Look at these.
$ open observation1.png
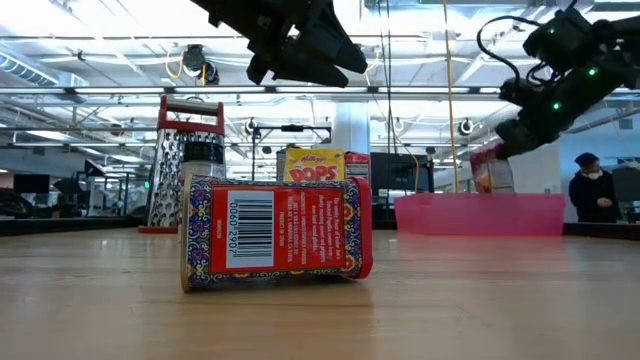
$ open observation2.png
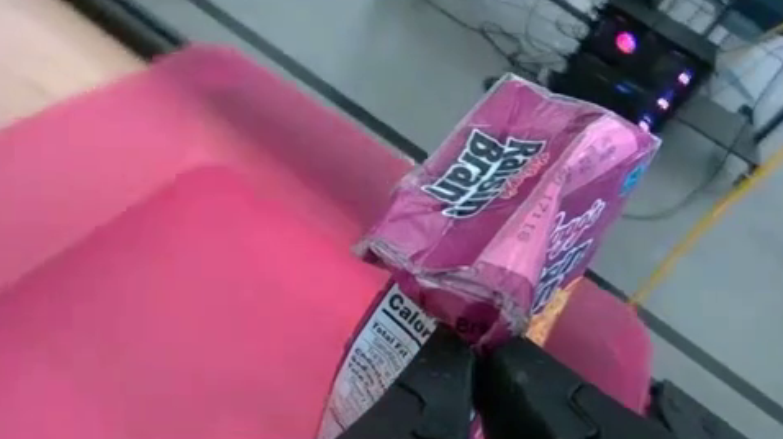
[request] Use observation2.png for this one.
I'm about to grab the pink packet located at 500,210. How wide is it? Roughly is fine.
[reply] around 4 centimetres
